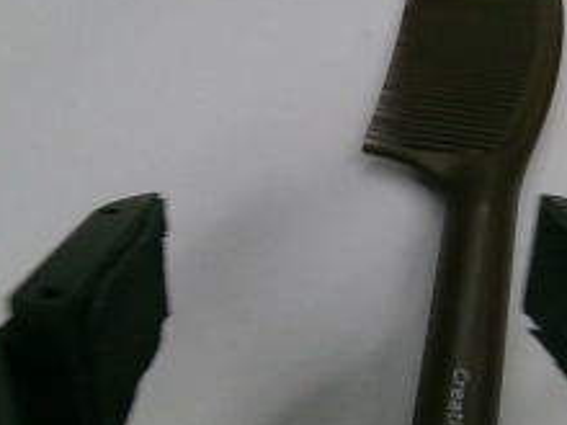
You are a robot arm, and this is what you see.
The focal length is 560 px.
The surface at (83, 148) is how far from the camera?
177 millimeters
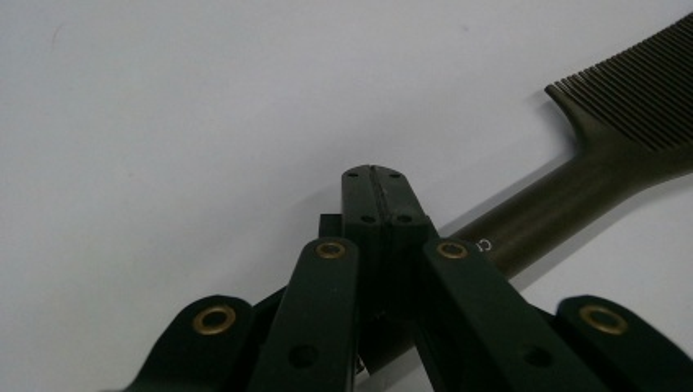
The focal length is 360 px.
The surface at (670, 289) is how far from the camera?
105 millimeters
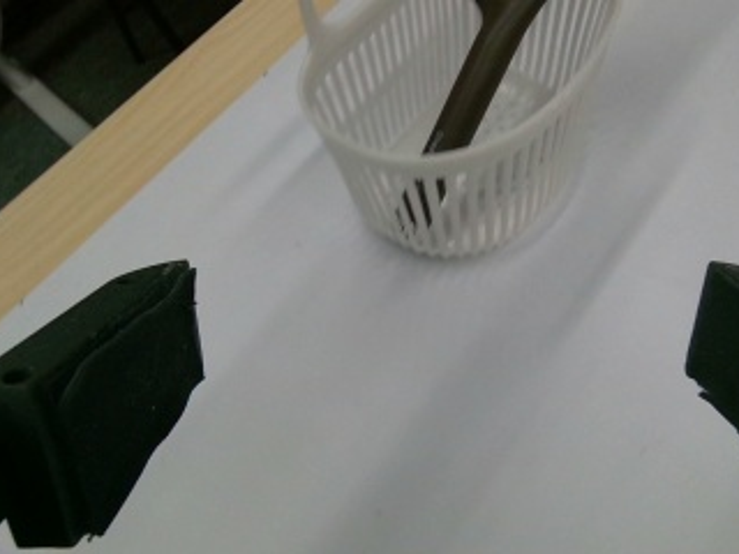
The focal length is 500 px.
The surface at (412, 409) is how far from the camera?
223 millimeters
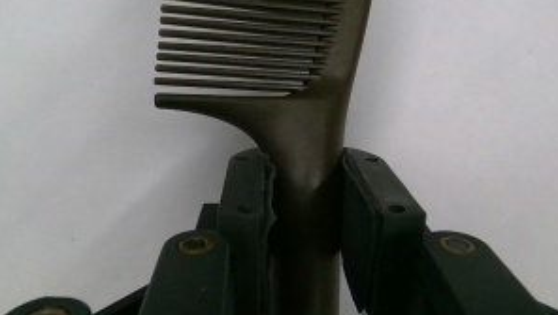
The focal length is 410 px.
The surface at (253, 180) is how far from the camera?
85 millimeters
